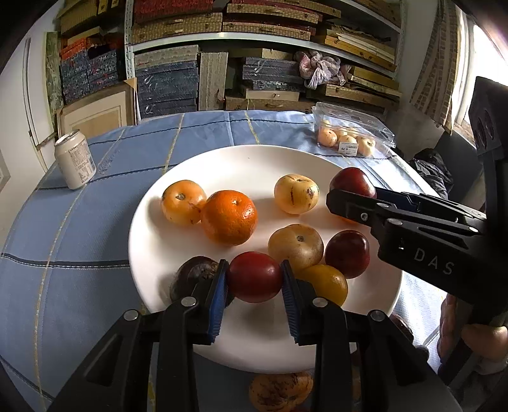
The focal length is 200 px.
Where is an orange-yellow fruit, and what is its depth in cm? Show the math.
Position in the image: (228, 215)
Edges: (203, 207), (255, 228)
Size in pixels = √((255 - 203)² + (228 - 207)²) = 56 px
Actual size ≈ 4.5 cm
Distance = focal length · actual size / size in pixels = 200 · 4.5 / 56 = 16.1 cm
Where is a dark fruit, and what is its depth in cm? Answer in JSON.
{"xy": [346, 252], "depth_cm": 13.7}
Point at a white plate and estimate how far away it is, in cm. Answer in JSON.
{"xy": [254, 341], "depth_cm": 11.1}
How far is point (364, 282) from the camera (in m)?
0.15
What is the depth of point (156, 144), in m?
0.32
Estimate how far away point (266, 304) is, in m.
0.14
